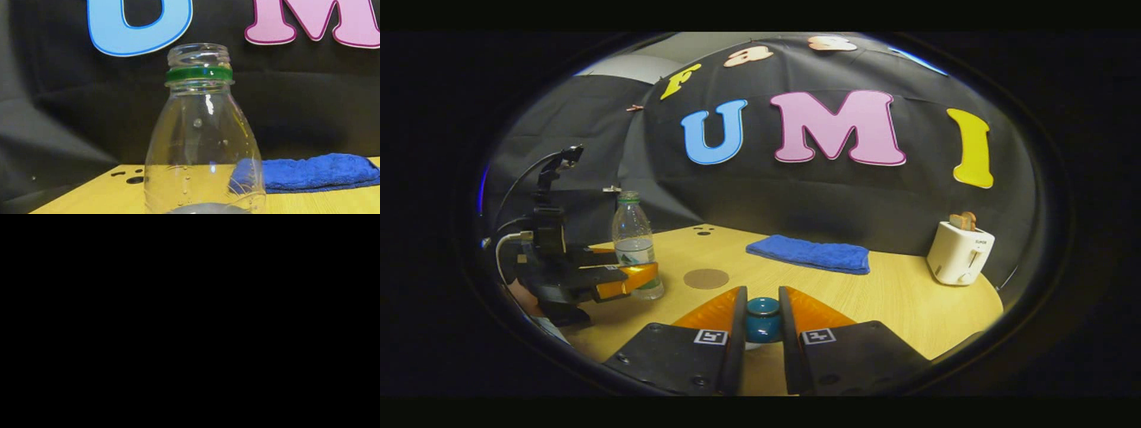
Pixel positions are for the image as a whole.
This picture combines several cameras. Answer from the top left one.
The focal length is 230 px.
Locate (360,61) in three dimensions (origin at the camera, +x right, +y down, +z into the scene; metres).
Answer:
(0.405, -0.149, 0.448)

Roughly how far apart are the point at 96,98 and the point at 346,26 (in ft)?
2.193

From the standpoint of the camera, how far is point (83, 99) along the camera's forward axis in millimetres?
616

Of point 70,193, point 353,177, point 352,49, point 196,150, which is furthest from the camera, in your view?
point 70,193

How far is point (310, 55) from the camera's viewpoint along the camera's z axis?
0.471 meters

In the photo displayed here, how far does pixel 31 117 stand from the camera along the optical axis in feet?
2.080

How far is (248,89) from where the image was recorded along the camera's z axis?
520 mm

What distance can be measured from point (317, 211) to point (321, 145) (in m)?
0.269

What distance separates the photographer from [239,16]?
0.480m

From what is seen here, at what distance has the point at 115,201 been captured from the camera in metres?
0.438

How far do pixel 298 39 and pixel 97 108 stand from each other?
1.800 feet

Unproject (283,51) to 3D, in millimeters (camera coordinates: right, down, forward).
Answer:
(202, -148, 481)

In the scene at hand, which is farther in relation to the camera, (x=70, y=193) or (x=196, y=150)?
(x=70, y=193)

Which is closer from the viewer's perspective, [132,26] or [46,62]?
[132,26]

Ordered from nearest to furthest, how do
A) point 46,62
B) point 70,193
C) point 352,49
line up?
1. point 352,49
2. point 70,193
3. point 46,62

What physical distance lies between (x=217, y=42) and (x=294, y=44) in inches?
6.83

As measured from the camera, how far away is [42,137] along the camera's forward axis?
25.36 inches

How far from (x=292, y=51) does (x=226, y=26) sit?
6.24 inches

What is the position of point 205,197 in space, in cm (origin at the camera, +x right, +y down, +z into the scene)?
(0.6, 4.0, 8.5)

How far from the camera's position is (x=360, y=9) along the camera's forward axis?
0.407m

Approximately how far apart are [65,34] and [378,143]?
0.957 m

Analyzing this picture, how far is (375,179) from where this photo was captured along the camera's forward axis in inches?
13.48

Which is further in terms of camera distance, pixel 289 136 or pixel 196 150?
pixel 289 136
